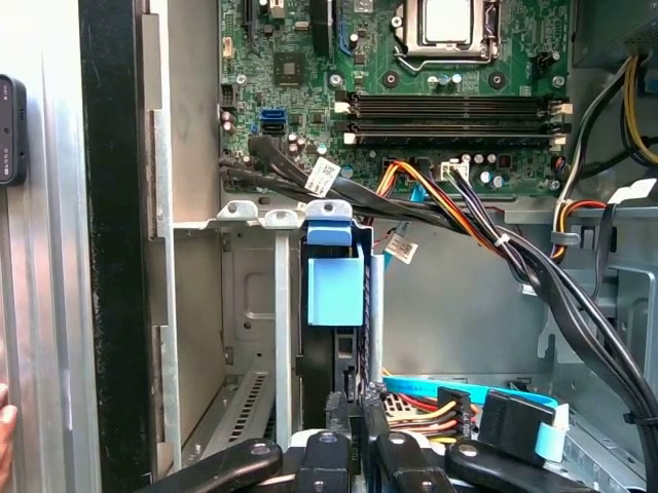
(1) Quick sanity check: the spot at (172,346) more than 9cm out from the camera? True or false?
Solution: True.
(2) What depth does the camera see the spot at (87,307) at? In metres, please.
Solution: 0.316m.
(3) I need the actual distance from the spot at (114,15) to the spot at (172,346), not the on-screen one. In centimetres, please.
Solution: 11.4cm.
